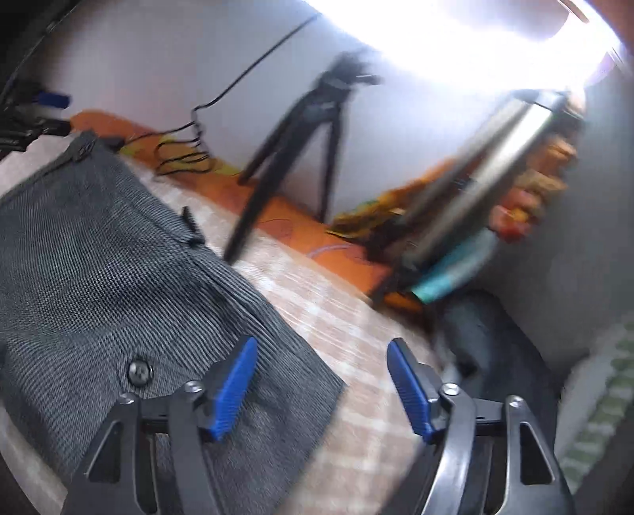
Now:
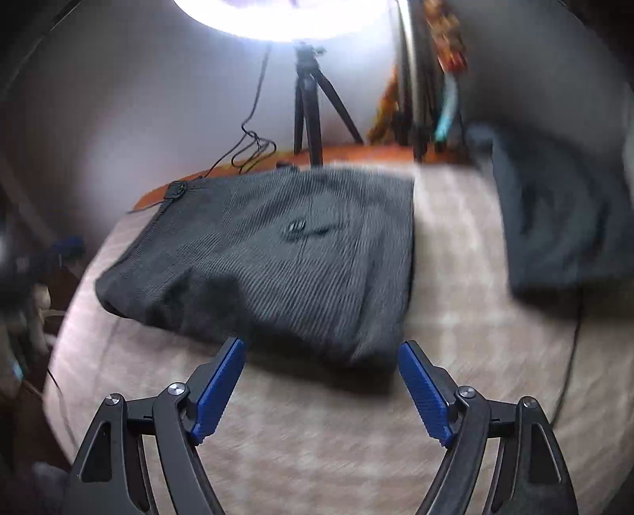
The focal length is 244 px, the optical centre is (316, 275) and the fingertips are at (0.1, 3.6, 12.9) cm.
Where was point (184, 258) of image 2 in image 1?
[16, 293]
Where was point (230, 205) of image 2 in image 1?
[99, 232]
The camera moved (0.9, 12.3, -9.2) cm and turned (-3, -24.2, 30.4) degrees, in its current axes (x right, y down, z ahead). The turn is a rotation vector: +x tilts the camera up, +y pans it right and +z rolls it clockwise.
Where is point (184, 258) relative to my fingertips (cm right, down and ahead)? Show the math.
Match in image 1: (16, 293)
Lens distortion: too large to triangulate
Depth: about 23.8 cm
Right of the camera: about -14.4 cm
Down from the camera: about -1.8 cm
Offset = (right, down, depth) - fingertips = (-14.4, -1.8, 23.8) - (0.1, 3.6, 12.9) = (-14.5, -5.4, 10.9) cm
Between the fingers? no
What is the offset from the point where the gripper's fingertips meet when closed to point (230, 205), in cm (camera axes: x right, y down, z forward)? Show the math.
Match in image 1: (99, 232)
Lens distortion: too large to triangulate
Depth: about 27.4 cm
Right of the camera: about -10.3 cm
Down from the camera: about -8.5 cm
Offset = (right, down, depth) - fingertips = (-10.3, -8.5, 27.4) - (0.1, 3.6, 12.9) = (-10.4, -12.1, 14.5) cm
Between the fingers? no
